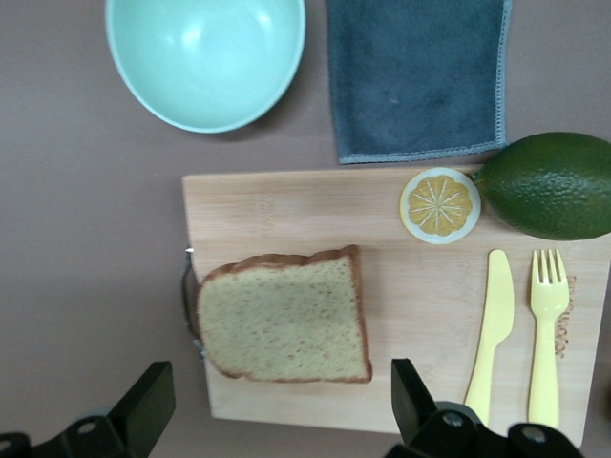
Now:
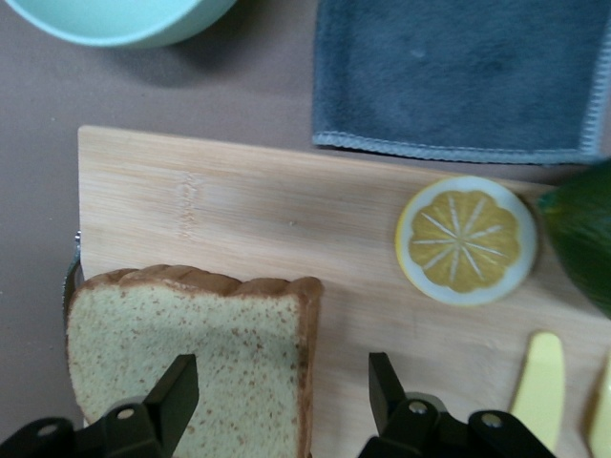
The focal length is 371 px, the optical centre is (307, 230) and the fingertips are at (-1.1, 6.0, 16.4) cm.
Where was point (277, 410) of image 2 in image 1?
[346, 331]
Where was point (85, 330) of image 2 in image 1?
[211, 308]
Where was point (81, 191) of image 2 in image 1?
[189, 218]
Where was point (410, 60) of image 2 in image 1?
[390, 105]
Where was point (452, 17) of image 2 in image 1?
[410, 78]
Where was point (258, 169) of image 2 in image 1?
[308, 184]
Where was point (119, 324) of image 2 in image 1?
[235, 298]
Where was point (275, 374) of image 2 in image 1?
[341, 307]
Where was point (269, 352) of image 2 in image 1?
[336, 294]
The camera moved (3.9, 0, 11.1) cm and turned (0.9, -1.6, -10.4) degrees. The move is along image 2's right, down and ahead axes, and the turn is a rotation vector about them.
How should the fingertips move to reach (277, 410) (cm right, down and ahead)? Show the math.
Same point in image 1: (346, 331)
Lens distortion: small
Corrected for the turn = (346, 331) rotated by (-0.9, 1.6, 10.4) degrees = (337, 344)
Parallax in y = 344 - 410 = -66 px
Pixels from centre = 344 - 230 = 114 px
Depth = (focal length * move down - pixels from centre * move ahead) / parallax = (371 * 0 - 114 * 11.1) / (-66) = (0 - 1265.4) / (-66) = -1265.4 / (-66) = 19.2 cm
Right of the camera = (x - centre x) * depth / focal length = (277 - 307) * 19.2 / 371 = -1.6 cm
Down from the camera = (y - centre y) * depth / focal length = (410 - 230) * 19.2 / 371 = 9.3 cm
From the fingertips = (right, down, depth) - fingertips = (-1.6, 9.3, 19.2) - (-1.1, 6.0, 16.4) = (-0.5, 3.3, 2.8) cm
If I closed now, would that point be between the fingertips? no
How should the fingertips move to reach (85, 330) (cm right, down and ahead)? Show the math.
Same point in image 1: (211, 308)
Lens distortion: small
Corrected for the turn = (211, 308) rotated by (-0.9, 1.6, 10.4) degrees = (209, 296)
Parallax in x = 209 - 85 = 124 px
Pixels from centre = 209 - 307 = -98 px
Depth = (focal length * move right - pixels from centre * move ahead) / parallax = (371 * 3.9 - (-98) * 11.1) / 124 = (1446.9 - (-1087.8)) / 124 = 2534.7 / 124 = 20.4 cm
Right of the camera: about -12.3 cm
Down from the camera: about 5.6 cm
From the fingertips = (right, down, depth) - fingertips = (-12.3, 5.6, 20.4) - (-1.1, 6.0, 16.4) = (-11.2, -0.4, 4.0) cm
If I closed now, would that point be between the fingertips? no
